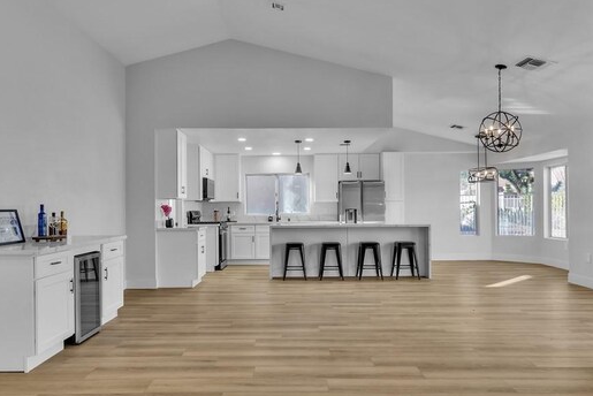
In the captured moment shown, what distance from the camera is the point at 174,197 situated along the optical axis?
6542 millimetres

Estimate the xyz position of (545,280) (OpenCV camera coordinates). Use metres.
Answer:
(3.95, 1.31, 7.06)

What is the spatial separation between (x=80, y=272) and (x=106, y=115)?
2738 millimetres

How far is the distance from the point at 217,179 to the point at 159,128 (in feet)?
10.5

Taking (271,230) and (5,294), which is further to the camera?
(271,230)

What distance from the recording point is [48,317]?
3.16 metres

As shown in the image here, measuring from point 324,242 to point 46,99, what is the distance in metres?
4.48

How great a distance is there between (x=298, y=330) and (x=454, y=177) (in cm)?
727

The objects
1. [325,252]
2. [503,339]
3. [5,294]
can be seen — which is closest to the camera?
[5,294]

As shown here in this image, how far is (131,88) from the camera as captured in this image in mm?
6406

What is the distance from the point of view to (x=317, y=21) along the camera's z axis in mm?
5290

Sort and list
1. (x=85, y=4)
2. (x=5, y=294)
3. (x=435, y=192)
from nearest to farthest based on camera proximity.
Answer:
(x=5, y=294)
(x=85, y=4)
(x=435, y=192)

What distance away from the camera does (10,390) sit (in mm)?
2631

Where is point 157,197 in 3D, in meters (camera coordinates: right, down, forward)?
(-2.07, -0.01, 6.46)

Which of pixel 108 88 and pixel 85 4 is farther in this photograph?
pixel 108 88

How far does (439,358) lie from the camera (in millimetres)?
3242

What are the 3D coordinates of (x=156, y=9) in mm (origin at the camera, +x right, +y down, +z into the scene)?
(-1642, -2192, 5166)

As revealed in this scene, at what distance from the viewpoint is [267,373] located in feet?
9.59

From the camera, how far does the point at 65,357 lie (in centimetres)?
327

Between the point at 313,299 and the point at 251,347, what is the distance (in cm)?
200

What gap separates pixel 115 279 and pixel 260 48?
12.6 feet

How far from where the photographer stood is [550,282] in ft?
22.4
